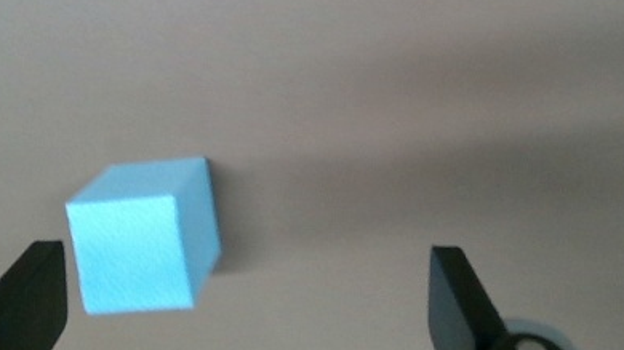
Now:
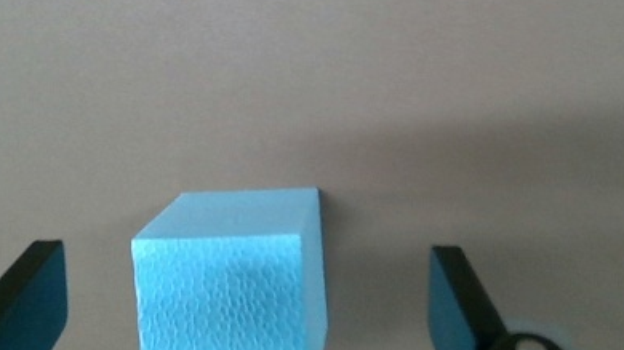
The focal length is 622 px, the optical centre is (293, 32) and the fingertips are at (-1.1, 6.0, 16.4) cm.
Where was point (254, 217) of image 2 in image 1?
[156, 183]
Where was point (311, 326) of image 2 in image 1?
[194, 253]
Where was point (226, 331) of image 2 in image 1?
[134, 260]
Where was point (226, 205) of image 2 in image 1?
[141, 174]
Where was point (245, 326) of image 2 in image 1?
[146, 256]
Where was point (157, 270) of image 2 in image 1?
[86, 224]
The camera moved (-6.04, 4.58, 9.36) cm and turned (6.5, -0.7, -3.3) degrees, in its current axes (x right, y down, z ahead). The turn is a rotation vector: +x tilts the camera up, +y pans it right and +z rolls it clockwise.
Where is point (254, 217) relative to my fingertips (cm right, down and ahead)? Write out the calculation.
In image 1: (156, 183)
Lens distortion: small
With the camera's turn undone = (156, 183) rotated by (-6.5, 0.7, 3.3) degrees = (149, 251)
Shift in x = 149 - 254 = -105 px
Pixels from centre = 149 - 293 = -144 px
Depth = (focal length * move right - pixels from centre * move ahead) / shift = (622 * (-6.04) - (-144) * 9.36) / (-105) = (-3756.88 - (-1347.84)) / (-105) = -2409.04 / (-105) = 22.9 cm
Right of the camera = (x - centre x) * depth / focal length = (254 - 293) * 22.9 / 622 = -1.4 cm
Down from the camera = (y - centre y) * depth / focal length = (217 - 32) * 22.9 / 622 = 6.8 cm
Offset = (right, down, depth) - fingertips = (-1.4, 6.8, 22.9) - (-1.1, 6.0, 16.4) = (-0.3, 0.8, 6.5) cm
Between the fingers? no
